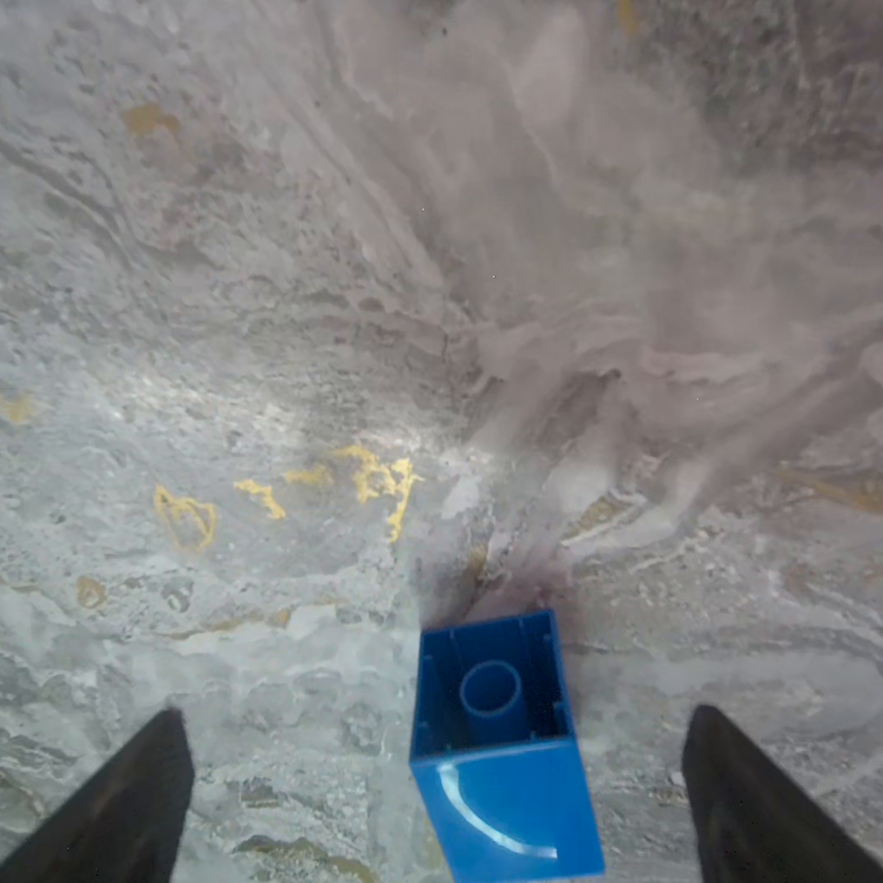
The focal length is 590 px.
(1) Tell me the width of the blue bin in the real world.
Solution: Approx. 1.2 inches
